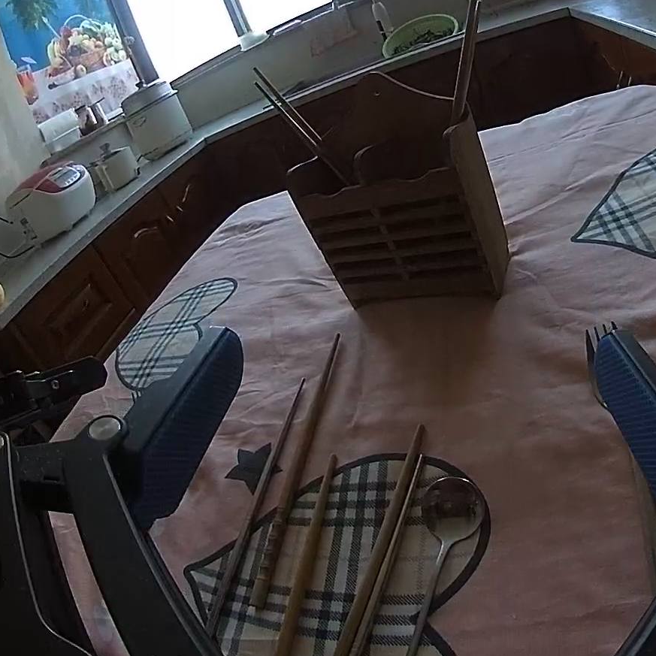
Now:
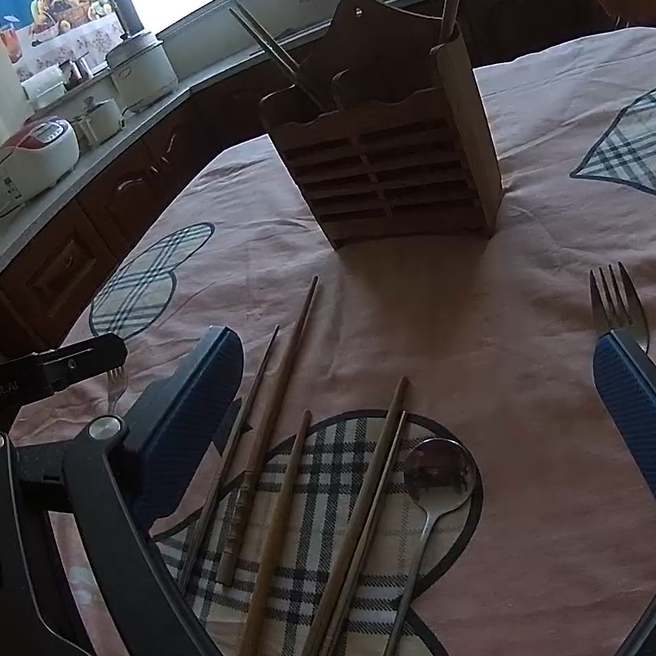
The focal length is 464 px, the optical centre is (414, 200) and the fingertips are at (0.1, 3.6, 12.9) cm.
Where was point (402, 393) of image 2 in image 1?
[420, 439]
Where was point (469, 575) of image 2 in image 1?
[479, 593]
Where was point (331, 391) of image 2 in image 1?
[354, 438]
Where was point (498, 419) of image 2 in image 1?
[504, 461]
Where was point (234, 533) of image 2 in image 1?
[267, 562]
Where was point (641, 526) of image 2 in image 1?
[629, 549]
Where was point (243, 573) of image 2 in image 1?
[275, 597]
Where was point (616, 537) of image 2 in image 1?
[607, 558]
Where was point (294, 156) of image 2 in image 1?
[318, 225]
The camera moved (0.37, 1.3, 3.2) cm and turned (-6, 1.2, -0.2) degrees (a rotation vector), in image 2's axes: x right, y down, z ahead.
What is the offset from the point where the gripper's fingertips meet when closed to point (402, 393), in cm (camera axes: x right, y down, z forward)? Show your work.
Same point in image 1: (420, 439)
Lens distortion: too large to triangulate
Depth by eye ≈ 22.1 cm
Right of the camera ≈ -0.6 cm
Down from the camera ≈ 9.8 cm
Offset = (right, down, depth) - fingertips = (-0.6, 9.8, 22.1) - (0.1, 3.6, 12.9) = (-0.7, 6.2, 9.2) cm
Between the fingers? no
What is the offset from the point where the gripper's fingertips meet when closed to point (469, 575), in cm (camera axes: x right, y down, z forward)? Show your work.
Same point in image 1: (479, 593)
Lens distortion: too large to triangulate
Depth by eye ≈ 13.3 cm
Right of the camera ≈ 2.1 cm
Down from the camera ≈ 14.4 cm
Offset = (right, down, depth) - fingertips = (2.1, 14.4, 13.3) - (0.1, 3.6, 12.9) = (2.0, 10.8, 0.4) cm
Between the fingers? no
